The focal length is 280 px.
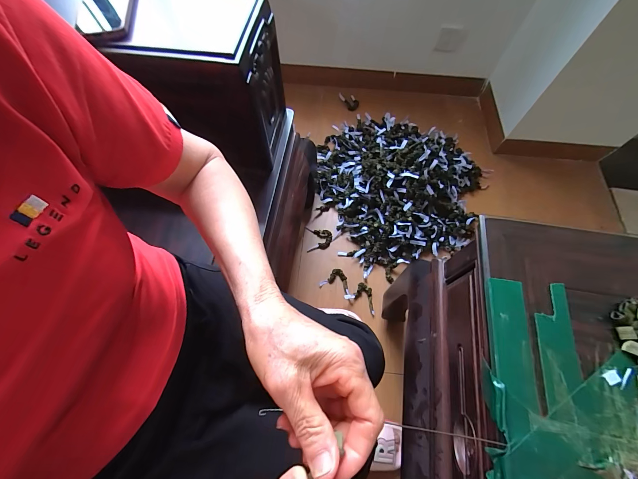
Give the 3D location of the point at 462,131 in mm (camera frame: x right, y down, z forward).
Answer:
(616, -463, 1214)

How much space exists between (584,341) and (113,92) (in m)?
0.51

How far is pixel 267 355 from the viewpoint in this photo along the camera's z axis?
19.0 centimetres

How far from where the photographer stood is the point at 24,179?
159 millimetres

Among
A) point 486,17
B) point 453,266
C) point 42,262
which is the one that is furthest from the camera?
point 486,17

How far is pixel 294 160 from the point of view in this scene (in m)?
0.79

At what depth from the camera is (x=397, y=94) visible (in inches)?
51.43

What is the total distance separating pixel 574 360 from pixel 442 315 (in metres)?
0.19

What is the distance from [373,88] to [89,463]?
4.722ft

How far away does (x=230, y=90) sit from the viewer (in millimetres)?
466

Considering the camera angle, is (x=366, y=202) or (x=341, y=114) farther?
(x=341, y=114)

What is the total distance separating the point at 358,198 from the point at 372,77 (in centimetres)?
64.0

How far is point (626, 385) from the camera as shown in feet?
0.97

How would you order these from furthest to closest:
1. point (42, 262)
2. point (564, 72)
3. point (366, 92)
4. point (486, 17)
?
point (366, 92)
point (486, 17)
point (564, 72)
point (42, 262)

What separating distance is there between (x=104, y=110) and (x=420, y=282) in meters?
0.54

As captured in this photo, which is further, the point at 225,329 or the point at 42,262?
the point at 225,329

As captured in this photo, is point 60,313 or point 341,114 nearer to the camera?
point 60,313

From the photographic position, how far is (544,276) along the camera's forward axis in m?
0.35

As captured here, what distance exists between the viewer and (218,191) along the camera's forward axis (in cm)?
29.6

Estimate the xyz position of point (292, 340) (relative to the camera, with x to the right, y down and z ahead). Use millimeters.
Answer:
(-18, 70, 195)

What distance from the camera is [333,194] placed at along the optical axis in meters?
1.06

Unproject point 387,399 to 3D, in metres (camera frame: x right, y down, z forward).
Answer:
(0.193, 0.449, 0.794)

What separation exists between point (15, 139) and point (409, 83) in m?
1.42
